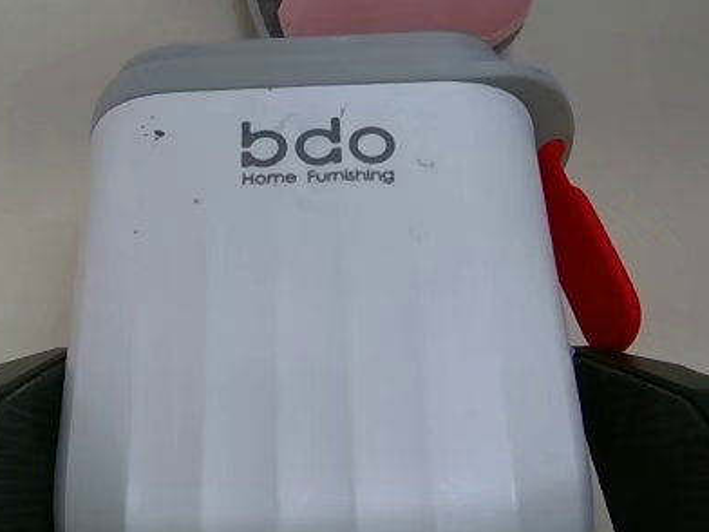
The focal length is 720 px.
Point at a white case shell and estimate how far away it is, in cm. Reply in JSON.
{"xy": [322, 500], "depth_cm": 6.9}
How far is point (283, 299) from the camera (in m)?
0.080
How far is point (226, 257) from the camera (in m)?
0.084
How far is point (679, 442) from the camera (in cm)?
7.4
